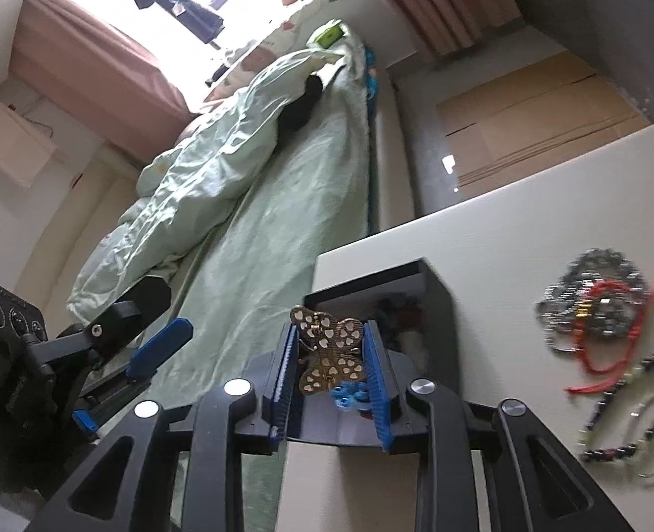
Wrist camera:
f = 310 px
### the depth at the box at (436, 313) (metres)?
0.180

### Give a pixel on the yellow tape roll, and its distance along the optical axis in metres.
no yellow tape roll visible

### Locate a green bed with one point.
(268, 253)

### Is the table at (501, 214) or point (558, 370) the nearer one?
point (558, 370)

